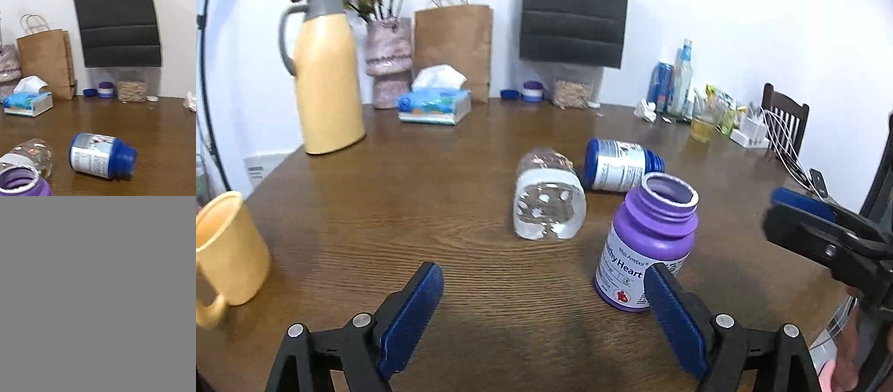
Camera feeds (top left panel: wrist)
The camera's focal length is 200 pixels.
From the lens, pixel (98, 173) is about 0.288 m away.
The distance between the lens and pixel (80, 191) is 0.274 m.
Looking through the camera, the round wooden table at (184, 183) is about 0.287 m away.
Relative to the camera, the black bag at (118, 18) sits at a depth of 0.592 m.
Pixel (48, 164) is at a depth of 0.289 m.
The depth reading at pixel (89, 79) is 0.798 m.
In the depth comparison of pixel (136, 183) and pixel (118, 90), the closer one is pixel (136, 183).
